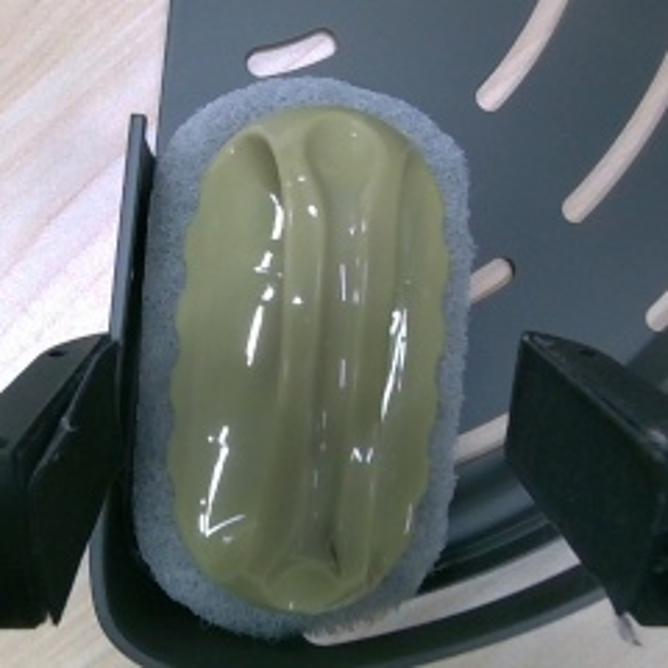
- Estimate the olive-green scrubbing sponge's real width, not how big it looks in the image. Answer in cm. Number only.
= 7.8
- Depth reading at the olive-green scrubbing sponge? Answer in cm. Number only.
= 12.6
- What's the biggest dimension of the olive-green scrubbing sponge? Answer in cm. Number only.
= 13.7
